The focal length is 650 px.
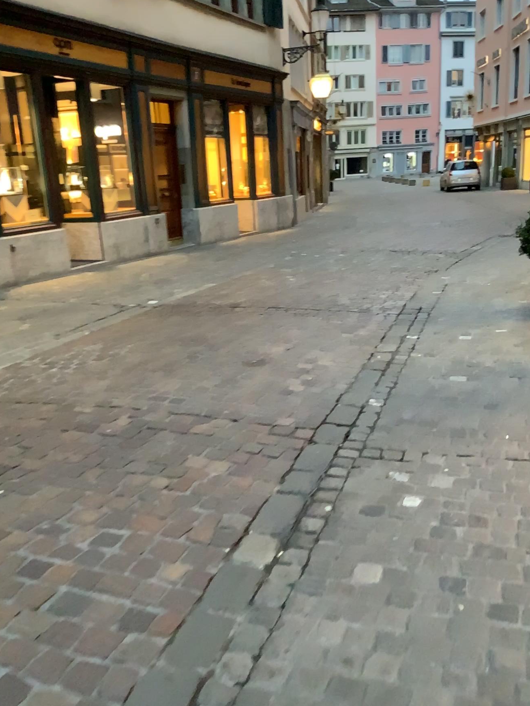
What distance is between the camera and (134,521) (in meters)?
2.48

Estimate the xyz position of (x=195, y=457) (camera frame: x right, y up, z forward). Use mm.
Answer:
(-322, -485, 3013)

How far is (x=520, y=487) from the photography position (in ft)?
8.51

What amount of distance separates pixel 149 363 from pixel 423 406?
188 cm

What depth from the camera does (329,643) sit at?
1.84m

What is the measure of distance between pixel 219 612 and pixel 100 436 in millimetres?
1486

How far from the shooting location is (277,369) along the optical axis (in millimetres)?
4214

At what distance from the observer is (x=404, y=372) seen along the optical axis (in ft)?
13.6

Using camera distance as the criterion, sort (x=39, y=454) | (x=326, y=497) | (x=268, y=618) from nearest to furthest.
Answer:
(x=268, y=618) → (x=326, y=497) → (x=39, y=454)

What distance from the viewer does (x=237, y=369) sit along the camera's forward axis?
4.23m

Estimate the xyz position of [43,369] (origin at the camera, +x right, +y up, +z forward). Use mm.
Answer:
(-1516, -114, 4453)

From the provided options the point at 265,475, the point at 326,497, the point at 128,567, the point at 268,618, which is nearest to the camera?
the point at 268,618

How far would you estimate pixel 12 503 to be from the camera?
104 inches

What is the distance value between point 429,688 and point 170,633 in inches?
28.8

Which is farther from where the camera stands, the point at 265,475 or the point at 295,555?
the point at 265,475

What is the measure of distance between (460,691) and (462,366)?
2.78 metres

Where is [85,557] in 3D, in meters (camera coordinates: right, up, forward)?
(-0.62, -0.71, 2.26)

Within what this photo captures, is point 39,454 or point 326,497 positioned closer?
point 326,497

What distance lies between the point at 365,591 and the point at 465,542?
0.44 metres

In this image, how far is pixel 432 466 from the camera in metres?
2.85

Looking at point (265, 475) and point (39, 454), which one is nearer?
point (265, 475)

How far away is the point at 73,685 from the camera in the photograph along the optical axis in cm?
172

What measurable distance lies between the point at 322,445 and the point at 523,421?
1038 mm
